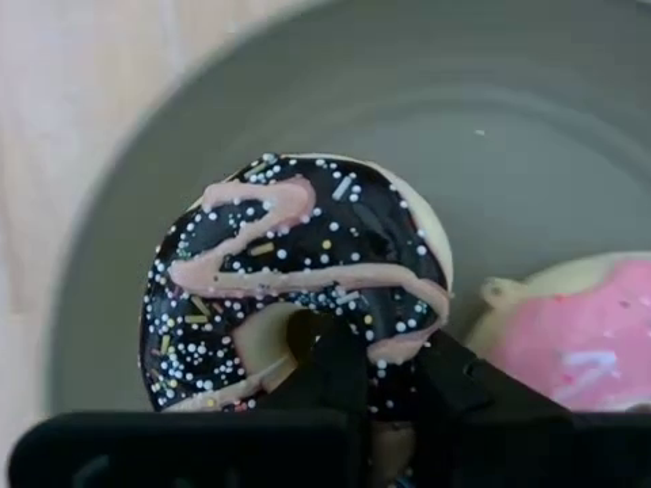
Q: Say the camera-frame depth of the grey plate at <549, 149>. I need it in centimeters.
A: About 10.9 centimeters.
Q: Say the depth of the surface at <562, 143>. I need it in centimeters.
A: About 10.8 centimeters.
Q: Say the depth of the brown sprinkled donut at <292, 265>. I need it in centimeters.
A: About 8.5 centimeters.
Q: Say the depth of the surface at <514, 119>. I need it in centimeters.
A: About 10.9 centimeters.
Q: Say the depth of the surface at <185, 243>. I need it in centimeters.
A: About 9.2 centimeters.
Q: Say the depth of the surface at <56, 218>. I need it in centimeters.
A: About 13.2 centimeters.
